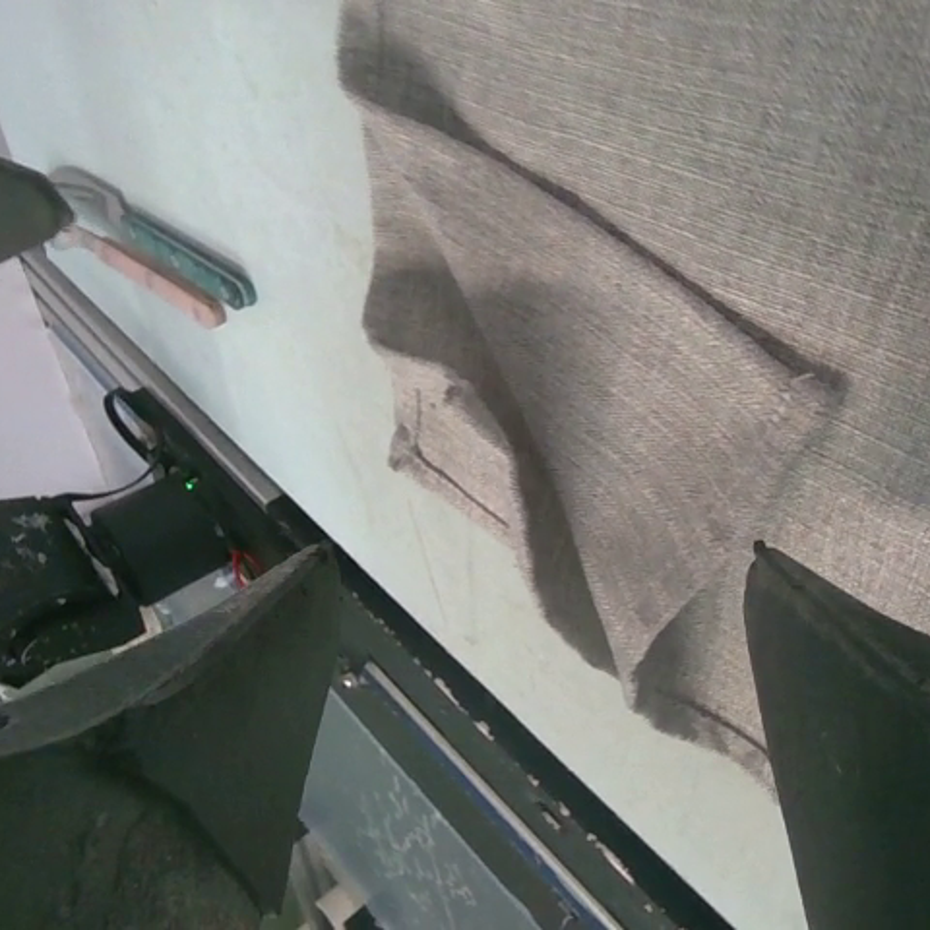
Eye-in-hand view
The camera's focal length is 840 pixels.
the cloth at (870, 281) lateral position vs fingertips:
right 5.5 cm
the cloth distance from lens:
13.8 cm
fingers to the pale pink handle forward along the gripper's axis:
20.5 cm
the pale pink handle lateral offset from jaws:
left 15.1 cm
